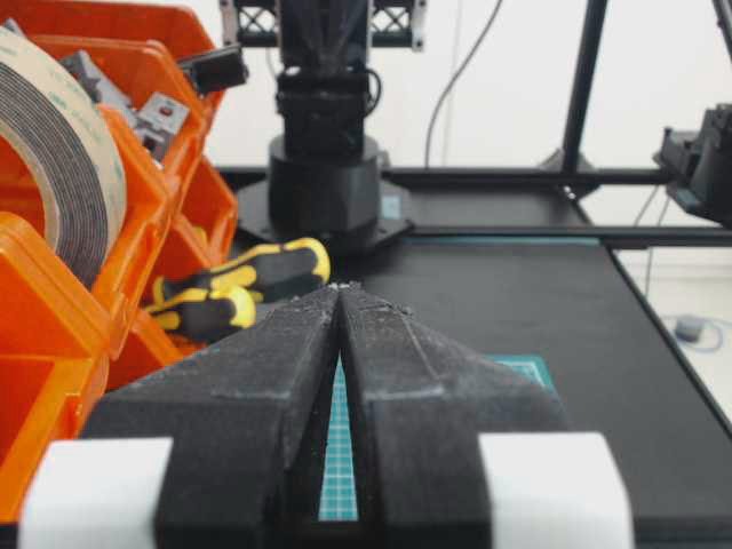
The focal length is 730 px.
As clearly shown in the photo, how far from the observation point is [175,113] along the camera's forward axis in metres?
0.378

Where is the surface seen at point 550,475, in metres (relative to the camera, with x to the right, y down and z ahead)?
(0.021, 0.021, 0.075)

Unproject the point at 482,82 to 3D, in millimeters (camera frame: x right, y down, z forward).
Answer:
(355, -510, 1985)

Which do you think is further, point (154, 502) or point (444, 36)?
point (444, 36)

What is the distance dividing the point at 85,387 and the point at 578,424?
0.444 m

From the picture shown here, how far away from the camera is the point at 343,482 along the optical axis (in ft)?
1.645

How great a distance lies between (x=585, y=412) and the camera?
22.80 inches

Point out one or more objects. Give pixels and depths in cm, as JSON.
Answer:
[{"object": "rack wall", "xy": [46, 300], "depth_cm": 21.2}]

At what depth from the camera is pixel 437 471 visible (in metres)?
0.079

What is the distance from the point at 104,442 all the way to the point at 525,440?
0.151 feet

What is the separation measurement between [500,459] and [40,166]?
0.206m

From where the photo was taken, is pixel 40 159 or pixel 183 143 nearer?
pixel 40 159

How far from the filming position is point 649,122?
6.534 ft

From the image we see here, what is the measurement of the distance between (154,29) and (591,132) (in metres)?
1.732

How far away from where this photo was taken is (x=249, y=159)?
6.415 ft

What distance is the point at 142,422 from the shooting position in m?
0.085

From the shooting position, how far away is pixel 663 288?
214.9 cm

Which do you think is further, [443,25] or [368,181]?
[443,25]
